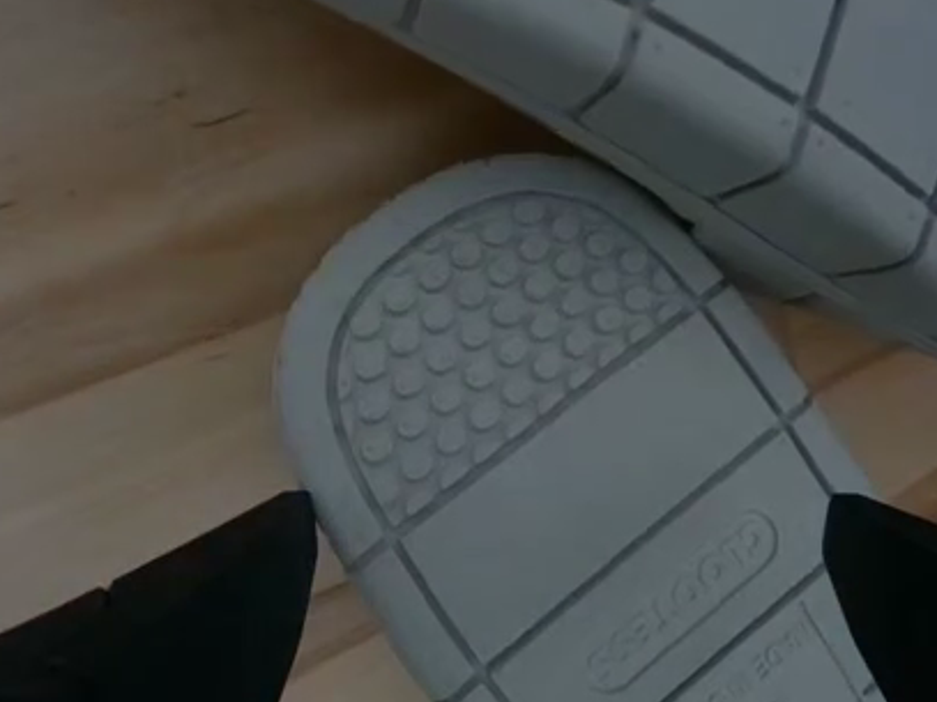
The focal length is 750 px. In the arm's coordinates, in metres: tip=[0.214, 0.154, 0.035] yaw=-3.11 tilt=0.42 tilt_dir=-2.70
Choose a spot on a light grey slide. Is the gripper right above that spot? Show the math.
Light grey slide: pixel (574, 463)
Where the gripper would land: (555, 522)
Gap right in the picture: about 0.004 m
Gap up in the picture: about 0.008 m
Picture right, in the arm's axes = (cos(yaw), sin(yaw)) = (cos(-3.11), sin(-3.11)) = (-1.000, -0.032)
Picture up, in the arm's axes = (-sin(yaw), cos(yaw)) = (0.032, -1.000)
Move = gap right * picture right + gap up * picture up = 0.004 * (-1.000, -0.032) + 0.008 * (0.032, -1.000) = (-0.004, -0.008) m
Target = tip + move = (0.214, 0.154) + (-0.004, -0.008) = (0.210, 0.146) m
Length of the move = sqrt((-0.004)^2 + (-0.008)^2) = 0.009 m
Lined up (within 0.02 m)? 0.009 < 0.02, so yes
